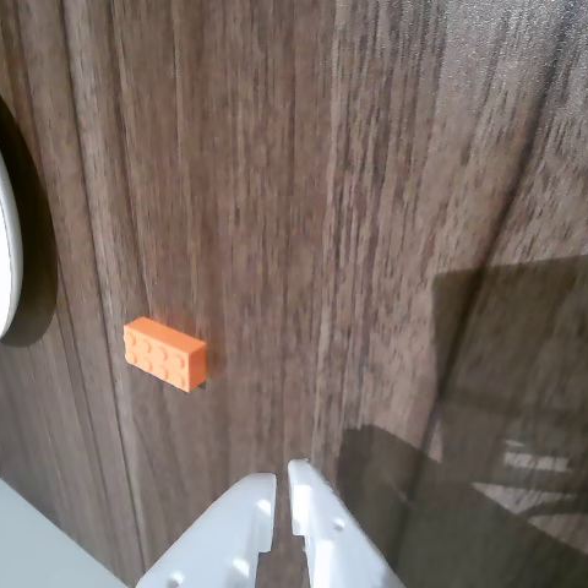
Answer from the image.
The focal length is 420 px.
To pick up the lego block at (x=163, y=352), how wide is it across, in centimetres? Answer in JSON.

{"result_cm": 2.0}

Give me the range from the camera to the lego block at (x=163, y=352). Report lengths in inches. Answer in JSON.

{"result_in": 6.3}

